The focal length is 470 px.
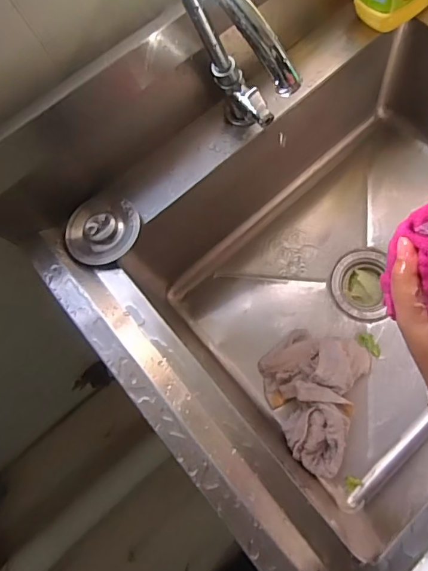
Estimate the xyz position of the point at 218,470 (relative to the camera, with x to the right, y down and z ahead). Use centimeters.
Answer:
(0.9, 17.0, 47.3)

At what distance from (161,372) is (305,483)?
0.28 metres

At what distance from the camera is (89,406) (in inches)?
53.77

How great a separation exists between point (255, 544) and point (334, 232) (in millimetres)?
499

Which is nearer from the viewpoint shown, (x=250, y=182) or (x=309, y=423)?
(x=309, y=423)

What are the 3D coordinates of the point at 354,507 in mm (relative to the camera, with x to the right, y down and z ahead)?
(189, 287, 641)

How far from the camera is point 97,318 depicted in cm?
52.9

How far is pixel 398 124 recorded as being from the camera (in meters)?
0.76

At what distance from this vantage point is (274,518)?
460 millimetres

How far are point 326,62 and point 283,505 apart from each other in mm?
519

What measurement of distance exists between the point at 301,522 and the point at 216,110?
469 millimetres

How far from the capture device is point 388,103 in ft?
2.48

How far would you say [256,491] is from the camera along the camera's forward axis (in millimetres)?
468

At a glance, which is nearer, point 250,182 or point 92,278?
point 92,278

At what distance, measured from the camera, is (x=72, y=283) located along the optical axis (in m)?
0.54

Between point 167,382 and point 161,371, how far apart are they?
0.01 metres

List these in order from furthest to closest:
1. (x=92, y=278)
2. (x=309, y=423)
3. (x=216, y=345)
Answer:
(x=216, y=345) → (x=309, y=423) → (x=92, y=278)

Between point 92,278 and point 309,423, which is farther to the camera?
point 309,423

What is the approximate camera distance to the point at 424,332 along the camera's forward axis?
0.30 meters

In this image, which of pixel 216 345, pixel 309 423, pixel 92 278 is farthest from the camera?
pixel 216 345

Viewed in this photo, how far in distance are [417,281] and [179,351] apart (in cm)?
28.7

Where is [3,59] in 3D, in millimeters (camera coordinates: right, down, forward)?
(-193, -214, 450)

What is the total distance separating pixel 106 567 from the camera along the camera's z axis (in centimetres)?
127.6
